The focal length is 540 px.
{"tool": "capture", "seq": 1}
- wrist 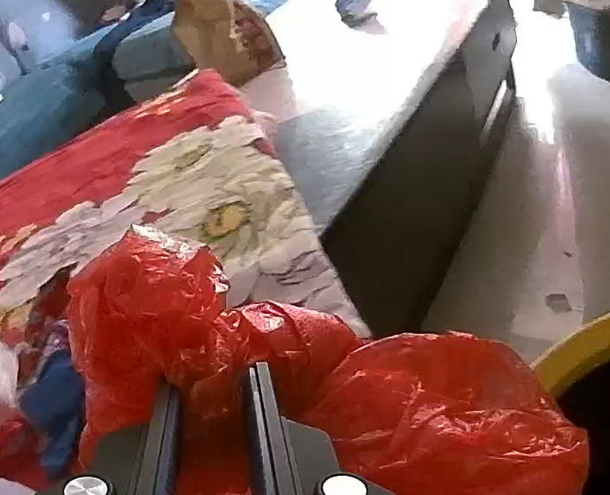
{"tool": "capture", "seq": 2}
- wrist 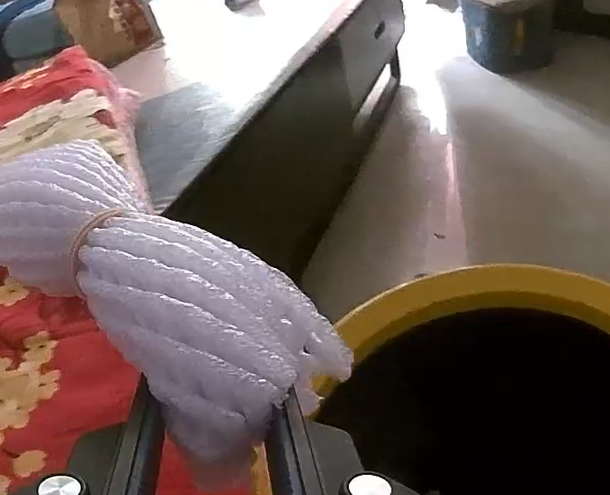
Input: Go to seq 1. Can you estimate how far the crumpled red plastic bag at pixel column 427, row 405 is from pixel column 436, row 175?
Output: My estimate is 0.847 meters.
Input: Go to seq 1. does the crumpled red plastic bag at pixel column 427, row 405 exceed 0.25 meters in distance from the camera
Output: no
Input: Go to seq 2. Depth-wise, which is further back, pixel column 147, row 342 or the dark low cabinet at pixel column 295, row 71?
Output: It would be the dark low cabinet at pixel column 295, row 71.
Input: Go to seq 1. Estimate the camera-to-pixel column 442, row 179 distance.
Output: It's about 0.966 meters away.
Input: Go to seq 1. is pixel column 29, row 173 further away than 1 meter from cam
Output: no
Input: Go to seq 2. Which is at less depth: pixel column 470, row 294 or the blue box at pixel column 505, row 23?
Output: It looks like pixel column 470, row 294 is nearer.
